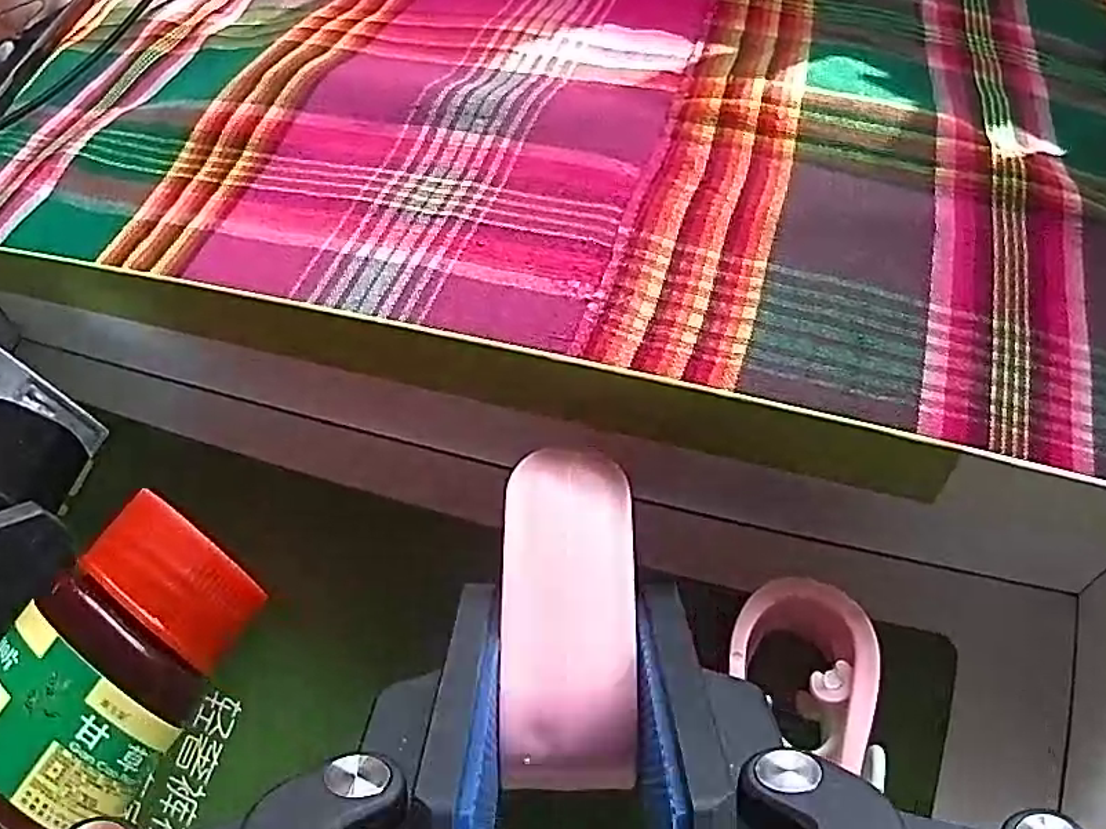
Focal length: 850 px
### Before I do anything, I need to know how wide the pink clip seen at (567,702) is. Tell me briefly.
Maybe 1.8 centimetres.

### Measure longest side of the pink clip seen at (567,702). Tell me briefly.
Estimated 4.7 centimetres.

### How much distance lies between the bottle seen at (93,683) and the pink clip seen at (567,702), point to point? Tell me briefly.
approx 6.6 centimetres

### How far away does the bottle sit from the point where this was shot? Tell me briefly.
The camera is 10.1 centimetres from the bottle.

